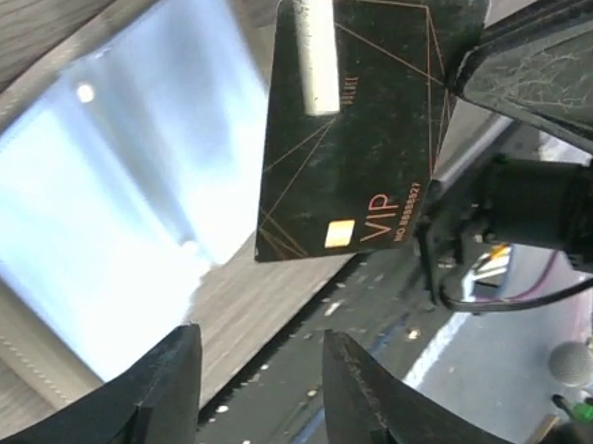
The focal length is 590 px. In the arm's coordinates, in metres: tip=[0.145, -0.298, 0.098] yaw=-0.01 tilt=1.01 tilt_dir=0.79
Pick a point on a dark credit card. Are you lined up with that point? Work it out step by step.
Dark credit card: pixel (367, 49)
Going straight down, the gripper lands at: (91, 288)
Offset right in the image ≈ 0.021 m
Offset up in the image ≈ 0.071 m
Image right, in the arm's axes = (cos(yaw), sin(yaw)) = (cos(-0.01), sin(-0.01)) = (1.000, -0.010)
Image up, in the arm's axes = (-sin(yaw), cos(yaw)) = (0.010, 1.000)
Move = offset right × image right + offset up × image up = 0.021 × (1.000, -0.010) + 0.071 × (0.010, 1.000) = (0.022, 0.071) m
Target = tip + move = (0.145, -0.298) + (0.022, 0.071) = (0.167, -0.227) m
Length of the move = √(0.022² + 0.071²) = 0.074 m
Lined up (within 0.02 m)? 0.074 ≥ 0.02, so no
